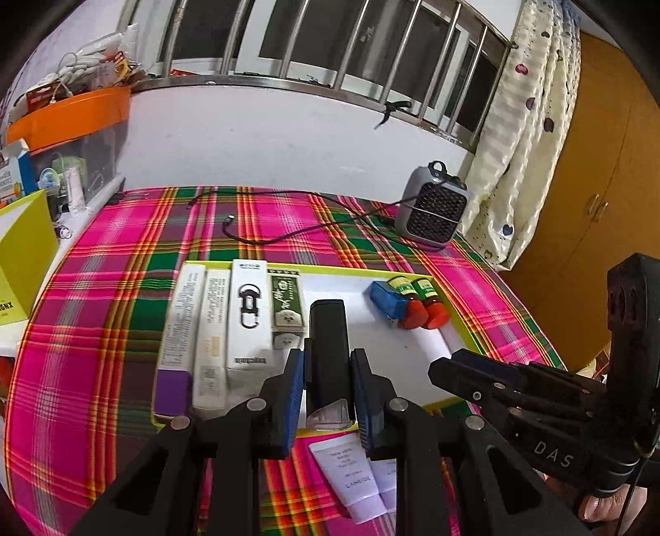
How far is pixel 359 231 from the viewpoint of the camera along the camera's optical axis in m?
0.40

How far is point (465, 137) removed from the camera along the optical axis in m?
0.70

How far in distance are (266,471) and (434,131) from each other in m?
0.89

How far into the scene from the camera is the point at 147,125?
1.234ft

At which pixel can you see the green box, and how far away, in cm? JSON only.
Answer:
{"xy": [286, 303], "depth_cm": 20.1}

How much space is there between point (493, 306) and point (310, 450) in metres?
0.35

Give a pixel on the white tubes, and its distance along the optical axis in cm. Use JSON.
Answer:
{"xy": [355, 478], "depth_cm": 12.9}

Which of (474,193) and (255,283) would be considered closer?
(255,283)

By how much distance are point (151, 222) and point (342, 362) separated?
1.137 ft

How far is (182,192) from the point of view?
0.38 meters

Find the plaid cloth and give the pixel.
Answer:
(103, 330)

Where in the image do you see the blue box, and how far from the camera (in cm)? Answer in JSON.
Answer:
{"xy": [386, 298], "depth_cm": 25.3}

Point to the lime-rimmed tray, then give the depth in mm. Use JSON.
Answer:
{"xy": [450, 330], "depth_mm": 260}

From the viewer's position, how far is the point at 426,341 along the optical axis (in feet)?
0.83

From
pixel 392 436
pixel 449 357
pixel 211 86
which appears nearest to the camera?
pixel 392 436

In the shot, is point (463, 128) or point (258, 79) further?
point (463, 128)

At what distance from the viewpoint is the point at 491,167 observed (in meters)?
0.65

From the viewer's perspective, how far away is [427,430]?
6.5 cm

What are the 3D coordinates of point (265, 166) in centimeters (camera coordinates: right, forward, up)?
(-15.6, 57.1, 30.8)

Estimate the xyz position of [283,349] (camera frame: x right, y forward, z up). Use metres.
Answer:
(-0.036, 0.203, -0.050)

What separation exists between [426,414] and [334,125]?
0.66 metres

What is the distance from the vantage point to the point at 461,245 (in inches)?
19.43
